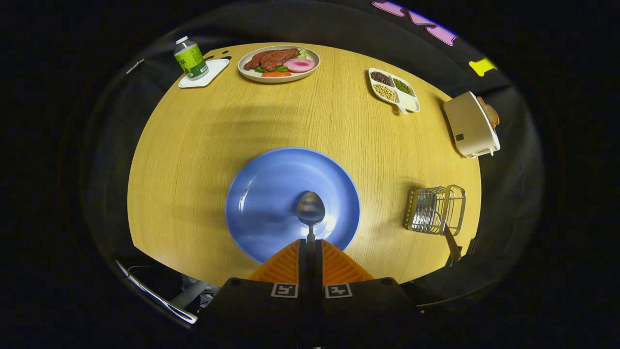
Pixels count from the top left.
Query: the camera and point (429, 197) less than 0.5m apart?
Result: Yes
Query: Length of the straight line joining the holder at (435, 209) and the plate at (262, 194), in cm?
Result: Roughly 33.9cm
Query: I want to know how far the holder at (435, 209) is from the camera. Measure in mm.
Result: Roughly 257mm
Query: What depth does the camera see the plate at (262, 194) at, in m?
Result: Roughly 0.236m
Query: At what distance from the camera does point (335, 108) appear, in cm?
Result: Roughly 30.0cm
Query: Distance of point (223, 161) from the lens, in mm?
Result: Roughly 245mm
